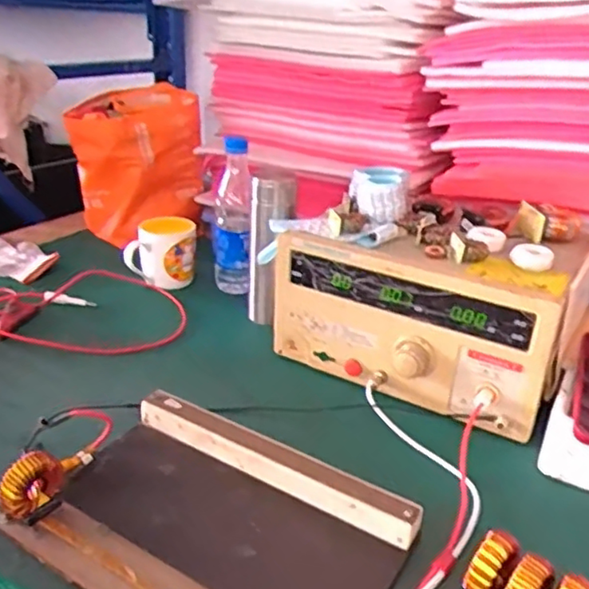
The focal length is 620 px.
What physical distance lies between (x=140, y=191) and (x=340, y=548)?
0.705 metres

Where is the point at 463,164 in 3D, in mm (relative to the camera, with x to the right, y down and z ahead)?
(225, -174, 828)

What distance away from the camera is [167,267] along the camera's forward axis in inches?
35.72

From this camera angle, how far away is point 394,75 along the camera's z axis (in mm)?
875

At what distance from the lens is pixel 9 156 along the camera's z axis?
1.052 metres

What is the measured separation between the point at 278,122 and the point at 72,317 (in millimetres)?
458

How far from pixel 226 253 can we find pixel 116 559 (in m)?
0.505

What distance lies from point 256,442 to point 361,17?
67.0 cm

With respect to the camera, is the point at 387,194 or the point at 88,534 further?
the point at 387,194

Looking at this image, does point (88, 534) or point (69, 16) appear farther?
point (69, 16)

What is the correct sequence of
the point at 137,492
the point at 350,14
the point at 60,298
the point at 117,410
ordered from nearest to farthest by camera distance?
1. the point at 137,492
2. the point at 117,410
3. the point at 60,298
4. the point at 350,14

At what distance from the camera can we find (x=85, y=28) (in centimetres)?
110.3

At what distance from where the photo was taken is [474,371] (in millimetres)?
638

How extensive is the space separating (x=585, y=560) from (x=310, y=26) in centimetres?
80.3

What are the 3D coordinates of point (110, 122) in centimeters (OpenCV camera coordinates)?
(-28.1, -26.3, 95.1)

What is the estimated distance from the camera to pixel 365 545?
511 mm

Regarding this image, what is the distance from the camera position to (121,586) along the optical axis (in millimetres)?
458

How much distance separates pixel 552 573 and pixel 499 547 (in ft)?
0.130

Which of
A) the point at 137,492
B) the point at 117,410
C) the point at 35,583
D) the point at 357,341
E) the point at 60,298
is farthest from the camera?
the point at 60,298

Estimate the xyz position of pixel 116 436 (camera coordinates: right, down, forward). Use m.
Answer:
(-0.177, 0.142, 0.622)

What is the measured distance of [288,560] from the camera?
49.2cm

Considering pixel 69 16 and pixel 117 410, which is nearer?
pixel 117 410

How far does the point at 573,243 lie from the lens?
0.718 meters
